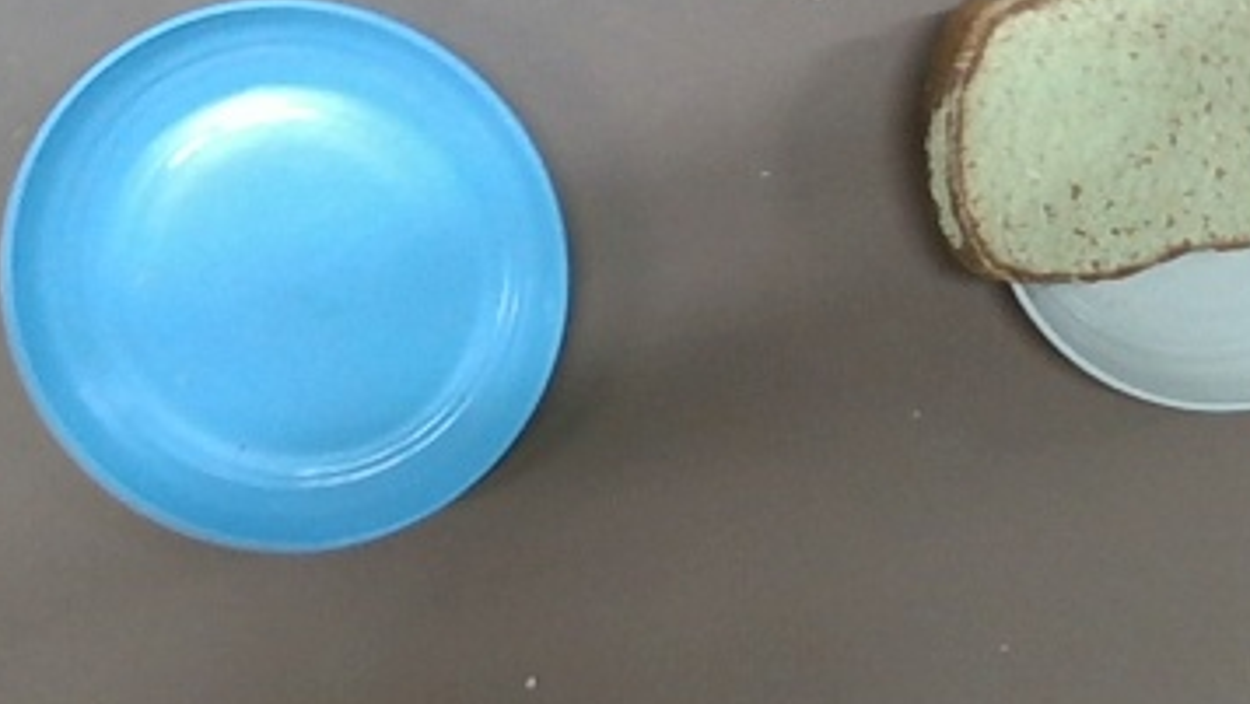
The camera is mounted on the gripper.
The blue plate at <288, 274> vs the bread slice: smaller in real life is the bread slice.
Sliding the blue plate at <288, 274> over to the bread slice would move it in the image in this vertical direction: up.
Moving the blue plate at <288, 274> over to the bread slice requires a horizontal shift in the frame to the right.
